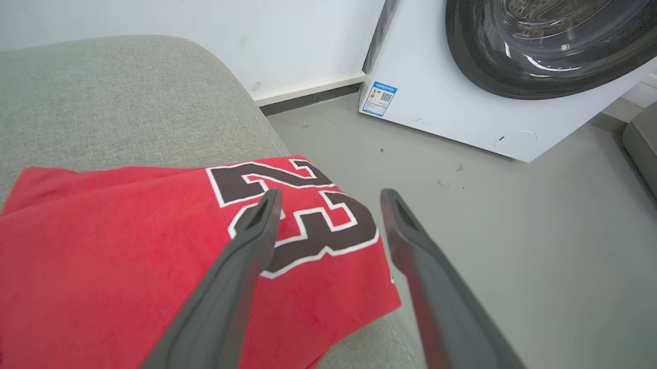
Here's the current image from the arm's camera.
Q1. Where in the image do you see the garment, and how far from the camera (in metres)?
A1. (x=128, y=246), 0.116 m

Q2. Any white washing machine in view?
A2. yes

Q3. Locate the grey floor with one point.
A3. (x=539, y=246)

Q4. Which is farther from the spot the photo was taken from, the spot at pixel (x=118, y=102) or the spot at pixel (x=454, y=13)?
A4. the spot at pixel (x=454, y=13)

